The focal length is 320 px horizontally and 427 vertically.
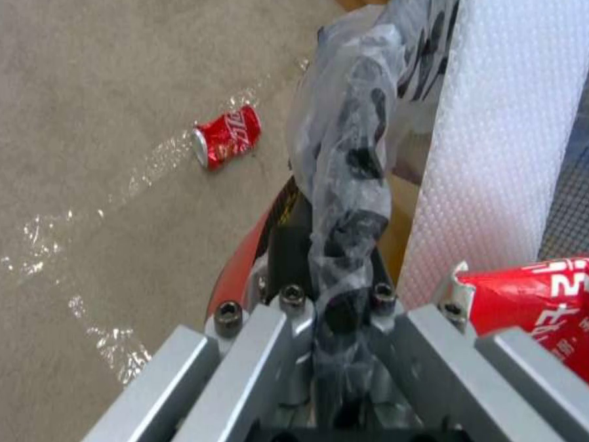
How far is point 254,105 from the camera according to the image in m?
0.67

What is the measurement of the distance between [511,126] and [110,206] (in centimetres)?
50.8

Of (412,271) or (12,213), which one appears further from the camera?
(12,213)

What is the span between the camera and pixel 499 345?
79mm

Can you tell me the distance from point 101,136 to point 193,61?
0.22 metres

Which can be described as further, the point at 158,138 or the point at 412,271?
the point at 158,138

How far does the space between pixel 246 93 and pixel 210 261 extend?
299 mm

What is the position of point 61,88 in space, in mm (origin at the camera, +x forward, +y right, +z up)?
(519, -386, 165)

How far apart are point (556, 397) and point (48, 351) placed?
19.25 inches

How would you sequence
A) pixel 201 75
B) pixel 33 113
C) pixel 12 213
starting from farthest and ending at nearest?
pixel 201 75, pixel 33 113, pixel 12 213

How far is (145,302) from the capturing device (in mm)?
450

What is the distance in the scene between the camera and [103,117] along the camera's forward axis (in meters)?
0.53

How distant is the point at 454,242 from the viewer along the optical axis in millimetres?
133

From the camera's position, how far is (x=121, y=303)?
437 mm

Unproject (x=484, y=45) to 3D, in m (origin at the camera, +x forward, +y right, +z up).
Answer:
(0.109, 0.064, 0.044)

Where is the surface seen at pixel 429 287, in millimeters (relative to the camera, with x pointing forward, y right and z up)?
(137, 57, -21)

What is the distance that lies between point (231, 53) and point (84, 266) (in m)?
0.44

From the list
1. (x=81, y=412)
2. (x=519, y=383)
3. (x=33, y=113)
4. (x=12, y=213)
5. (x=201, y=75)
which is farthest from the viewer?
(x=201, y=75)

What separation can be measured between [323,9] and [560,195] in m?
0.84

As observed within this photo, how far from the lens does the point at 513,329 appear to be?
8.2 centimetres

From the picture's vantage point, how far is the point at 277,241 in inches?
4.42

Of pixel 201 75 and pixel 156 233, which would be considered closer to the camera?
pixel 156 233

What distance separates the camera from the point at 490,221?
0.445ft
